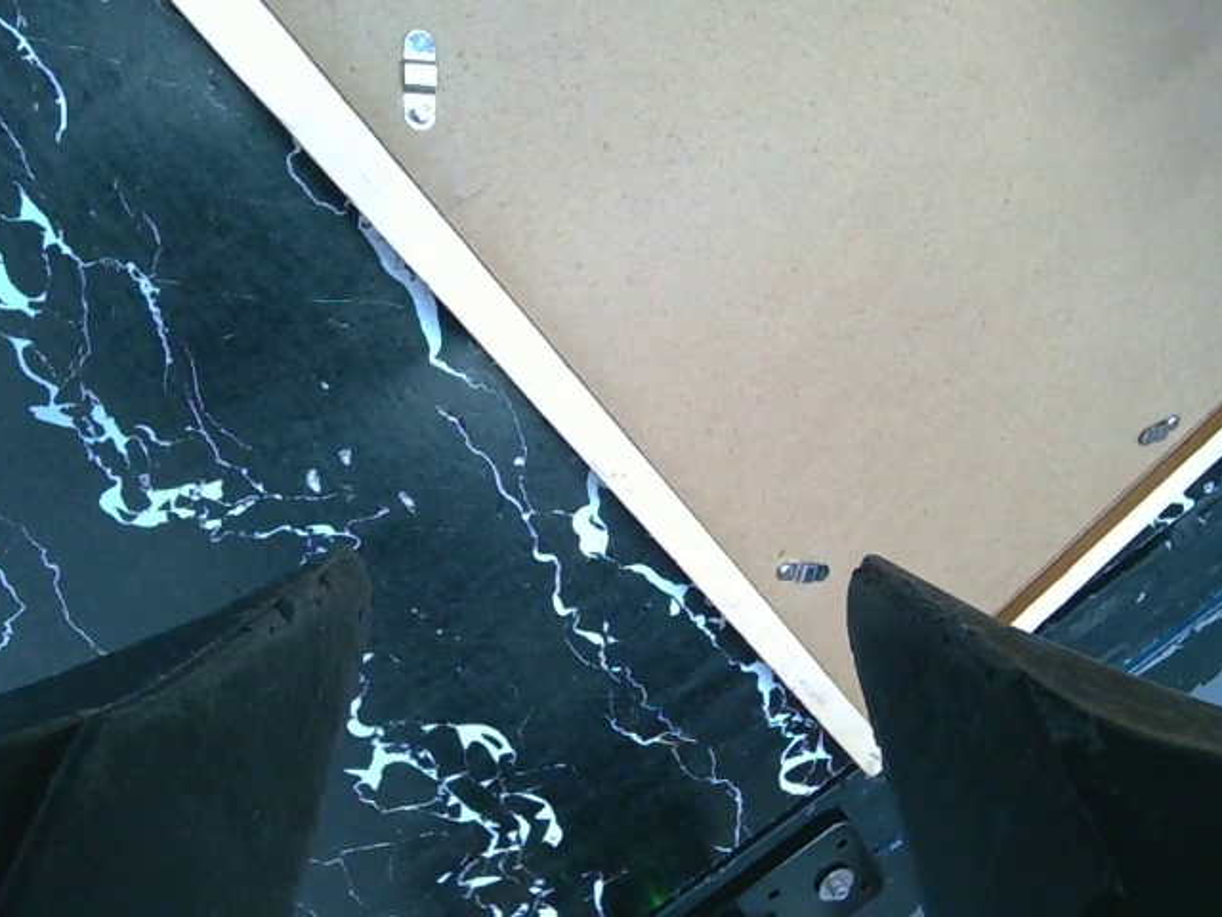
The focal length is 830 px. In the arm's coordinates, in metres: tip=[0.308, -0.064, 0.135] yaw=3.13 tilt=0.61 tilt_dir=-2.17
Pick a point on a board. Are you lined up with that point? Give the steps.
Board: at (850, 247)
Going straight down, the gripper lands at: (470, 389)
Gap right in the picture ~ 0.124 m
Gap up in the picture ~ 0.038 m
Picture right, in the arm's axes = (cos(yaw), sin(yaw)) = (cos(3.13), sin(3.13)) = (-1.000, 0.012)
Picture up, in the arm's axes = (-sin(yaw), cos(yaw)) = (-0.012, -1.000)
Move = gap right * picture right + gap up * picture up = 0.124 * (-1.000, 0.012) + 0.038 * (-0.012, -1.000) = (-0.124, -0.037) m
New position = tip + move = (0.308, -0.064) + (-0.124, -0.037) = (0.184, -0.101) m
Distance to move = sqrt((-0.124)**2 + (-0.037)**2) = 0.129 m
Lined up (within 0.02 m)? 0.129 >= 0.02, so no
